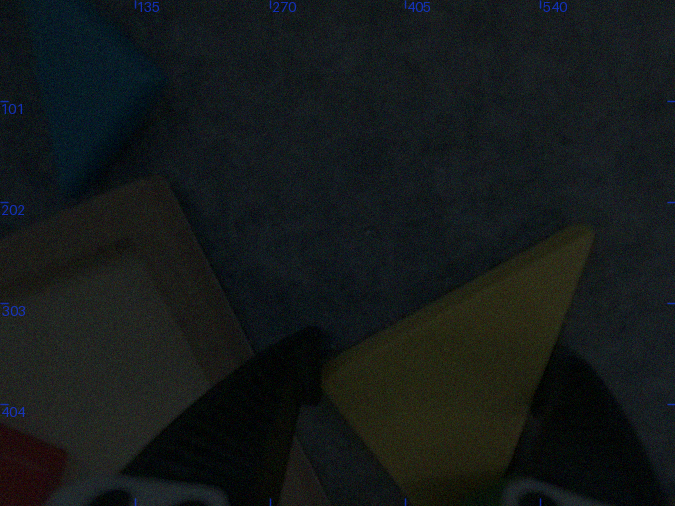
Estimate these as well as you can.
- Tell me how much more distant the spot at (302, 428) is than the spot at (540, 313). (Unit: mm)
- 25 millimeters
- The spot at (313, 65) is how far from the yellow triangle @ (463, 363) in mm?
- 71 millimeters
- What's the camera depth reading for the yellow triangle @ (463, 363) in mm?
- 106 millimeters
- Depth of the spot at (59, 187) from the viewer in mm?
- 111 millimeters
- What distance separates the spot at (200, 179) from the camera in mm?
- 108 millimeters
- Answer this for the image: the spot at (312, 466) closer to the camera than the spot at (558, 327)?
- nope
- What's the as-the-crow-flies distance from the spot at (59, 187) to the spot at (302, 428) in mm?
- 84 millimeters
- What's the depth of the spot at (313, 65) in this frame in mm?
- 98 millimeters
